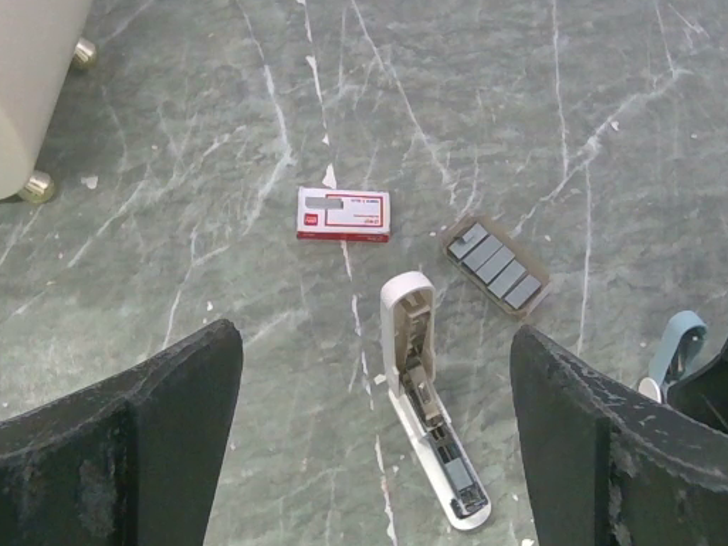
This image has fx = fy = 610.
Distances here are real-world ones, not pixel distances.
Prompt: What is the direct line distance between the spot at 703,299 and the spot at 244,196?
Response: 37.0 centimeters

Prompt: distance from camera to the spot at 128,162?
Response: 47.5 centimeters

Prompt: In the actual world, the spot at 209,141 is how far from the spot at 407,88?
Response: 17.5 centimeters

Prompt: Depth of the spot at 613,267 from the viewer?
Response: 47.7 centimeters

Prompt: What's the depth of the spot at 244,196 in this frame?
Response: 47.3 centimeters

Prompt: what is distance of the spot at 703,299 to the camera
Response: 47.3 centimeters

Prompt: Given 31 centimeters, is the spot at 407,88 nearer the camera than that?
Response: no

